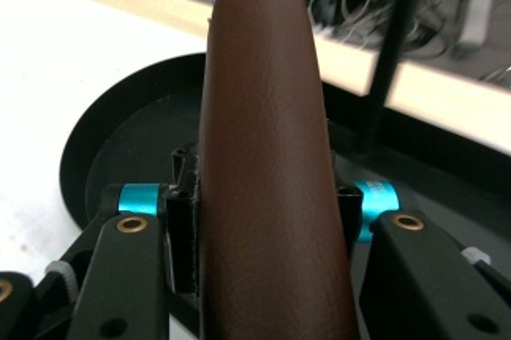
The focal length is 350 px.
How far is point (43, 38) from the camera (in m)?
0.329
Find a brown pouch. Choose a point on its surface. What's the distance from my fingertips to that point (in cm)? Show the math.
Where the fingertips would meet: at (249, 209), depth ≈ 11.2 cm
Brown pouch: at (268, 174), depth ≈ 7.6 cm
Ahead = object depth − fingertip depth = 7.6 − 11.2 = -3.6 cm
Right of the fingertips ≈ 0.1 cm
Down from the fingertips ≈ -1.0 cm
Distance = √(ahead² + right² + down²) = √((-3.6)² + 0.1² + (-1.0)²) = 3.7 cm
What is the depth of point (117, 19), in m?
0.331
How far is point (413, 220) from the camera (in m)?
0.076
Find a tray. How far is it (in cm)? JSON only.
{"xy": [117, 143], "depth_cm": 23.3}
